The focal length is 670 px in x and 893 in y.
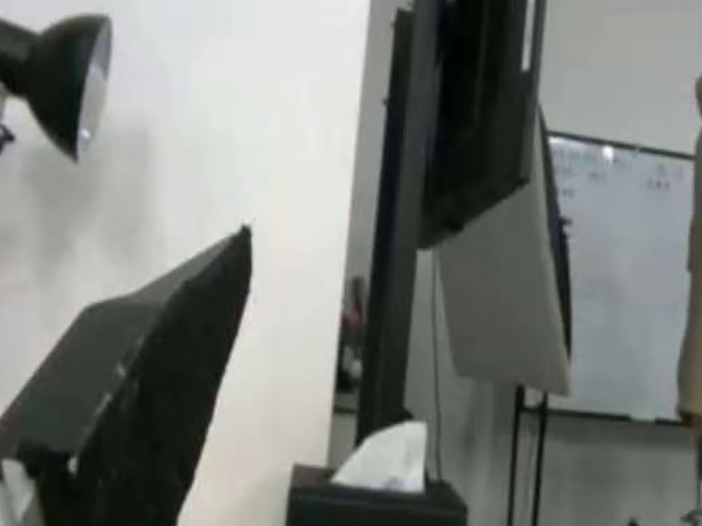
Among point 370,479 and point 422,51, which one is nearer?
point 370,479

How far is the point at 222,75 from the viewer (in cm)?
88.0

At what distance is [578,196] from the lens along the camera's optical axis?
290.9 cm

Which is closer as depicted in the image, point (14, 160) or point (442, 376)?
point (14, 160)

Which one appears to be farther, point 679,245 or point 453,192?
point 679,245

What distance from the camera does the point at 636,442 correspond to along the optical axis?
3.177m

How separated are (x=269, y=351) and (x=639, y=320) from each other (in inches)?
99.38

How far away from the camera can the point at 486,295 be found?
6.565 feet

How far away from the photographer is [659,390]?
292.5 centimetres

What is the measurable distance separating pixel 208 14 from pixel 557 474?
9.113 ft

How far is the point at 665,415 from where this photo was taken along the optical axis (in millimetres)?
2903

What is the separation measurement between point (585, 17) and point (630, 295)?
103.8 centimetres

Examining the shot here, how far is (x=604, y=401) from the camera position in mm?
2941

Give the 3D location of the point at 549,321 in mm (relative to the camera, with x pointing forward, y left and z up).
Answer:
(1847, -563, -124)

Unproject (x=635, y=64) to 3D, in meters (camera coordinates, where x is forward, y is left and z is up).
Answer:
(3.118, -1.382, 0.733)

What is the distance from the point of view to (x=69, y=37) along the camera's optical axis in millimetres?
689

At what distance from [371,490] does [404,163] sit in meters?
0.407

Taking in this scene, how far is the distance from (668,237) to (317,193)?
100.03 inches

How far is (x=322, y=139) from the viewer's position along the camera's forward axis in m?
0.882

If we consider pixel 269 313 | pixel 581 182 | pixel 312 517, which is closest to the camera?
pixel 312 517

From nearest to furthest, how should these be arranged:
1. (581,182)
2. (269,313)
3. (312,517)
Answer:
(312,517)
(269,313)
(581,182)

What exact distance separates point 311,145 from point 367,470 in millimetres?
318

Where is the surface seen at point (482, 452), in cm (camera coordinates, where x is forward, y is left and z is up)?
(315.7, -62.9, -68.0)
